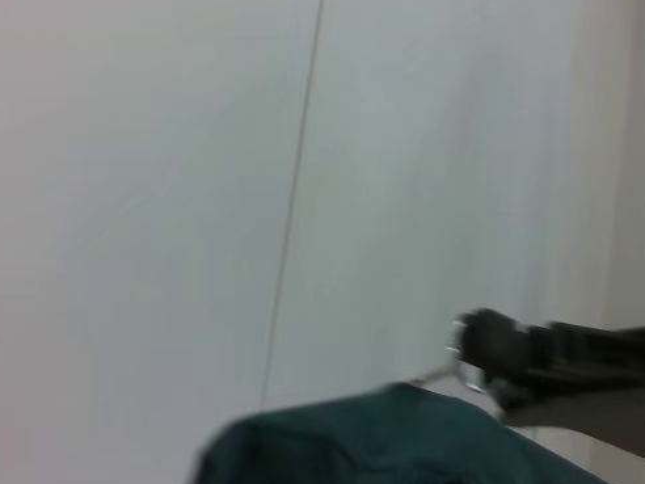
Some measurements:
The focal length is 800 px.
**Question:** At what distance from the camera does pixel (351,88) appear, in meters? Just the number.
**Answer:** 0.771

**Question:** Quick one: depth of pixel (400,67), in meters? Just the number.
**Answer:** 0.843

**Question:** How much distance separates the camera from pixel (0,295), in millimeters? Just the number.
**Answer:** 478

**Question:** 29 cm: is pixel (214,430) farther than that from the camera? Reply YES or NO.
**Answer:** YES

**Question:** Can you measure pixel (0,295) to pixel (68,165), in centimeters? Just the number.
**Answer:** 9.2

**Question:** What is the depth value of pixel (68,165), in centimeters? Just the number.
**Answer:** 51.0

